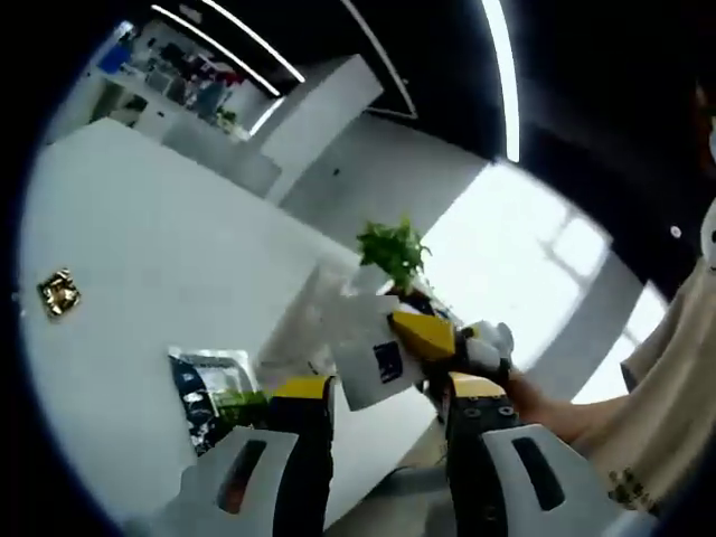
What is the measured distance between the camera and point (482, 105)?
2.03m

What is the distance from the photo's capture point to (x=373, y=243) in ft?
3.37

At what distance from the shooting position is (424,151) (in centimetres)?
270.4

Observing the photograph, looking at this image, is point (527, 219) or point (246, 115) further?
point (246, 115)

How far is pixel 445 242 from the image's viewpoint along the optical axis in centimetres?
238.5

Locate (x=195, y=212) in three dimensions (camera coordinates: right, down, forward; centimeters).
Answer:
(-46.3, -15.8, 44.0)

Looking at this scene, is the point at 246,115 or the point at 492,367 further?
the point at 246,115

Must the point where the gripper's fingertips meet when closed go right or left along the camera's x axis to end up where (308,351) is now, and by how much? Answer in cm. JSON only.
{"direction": "left", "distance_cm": 9.1}

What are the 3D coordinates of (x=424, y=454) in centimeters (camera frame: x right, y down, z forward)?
(30.2, 124.8, 128.8)

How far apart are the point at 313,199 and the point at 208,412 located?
326.8 centimetres

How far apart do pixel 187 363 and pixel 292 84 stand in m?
5.49

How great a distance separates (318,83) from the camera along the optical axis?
1.91 meters

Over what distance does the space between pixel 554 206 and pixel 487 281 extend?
115.7 cm

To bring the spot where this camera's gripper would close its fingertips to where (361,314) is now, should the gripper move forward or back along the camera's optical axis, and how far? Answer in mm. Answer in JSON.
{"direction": "forward", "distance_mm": 21}

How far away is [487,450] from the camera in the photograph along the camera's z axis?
0.05 meters

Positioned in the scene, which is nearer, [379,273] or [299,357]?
[299,357]

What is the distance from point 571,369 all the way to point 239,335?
2493mm

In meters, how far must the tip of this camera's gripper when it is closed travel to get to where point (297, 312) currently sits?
0.15

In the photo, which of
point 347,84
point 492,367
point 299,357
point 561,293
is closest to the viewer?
point 492,367

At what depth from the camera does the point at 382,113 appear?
3080mm

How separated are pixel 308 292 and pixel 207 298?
207 mm

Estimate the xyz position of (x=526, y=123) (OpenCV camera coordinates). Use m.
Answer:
(1.494, -1.563, 1.724)

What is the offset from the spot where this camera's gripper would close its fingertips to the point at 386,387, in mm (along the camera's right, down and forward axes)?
(6, 17, 8)

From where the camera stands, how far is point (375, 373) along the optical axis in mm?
132

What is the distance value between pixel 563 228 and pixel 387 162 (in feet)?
7.42

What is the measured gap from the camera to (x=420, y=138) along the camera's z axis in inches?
109.00

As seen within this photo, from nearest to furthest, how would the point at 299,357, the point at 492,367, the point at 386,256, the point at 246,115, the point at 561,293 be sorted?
the point at 492,367, the point at 299,357, the point at 386,256, the point at 561,293, the point at 246,115
